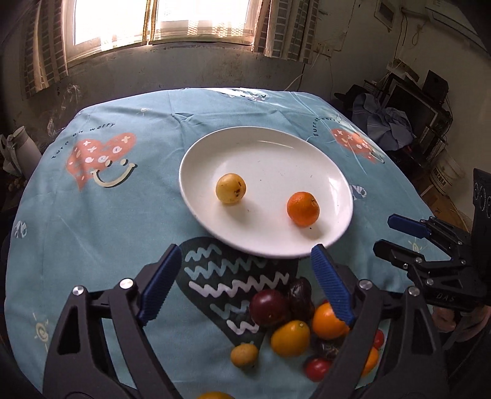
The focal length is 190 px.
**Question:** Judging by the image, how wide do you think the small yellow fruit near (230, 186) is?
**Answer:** 3.7 cm.

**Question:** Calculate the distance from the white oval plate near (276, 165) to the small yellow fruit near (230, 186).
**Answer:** 12.0 cm.

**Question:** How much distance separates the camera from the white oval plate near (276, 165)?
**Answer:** 31.2 cm.

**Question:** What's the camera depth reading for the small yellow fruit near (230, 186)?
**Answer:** 22.3 cm.

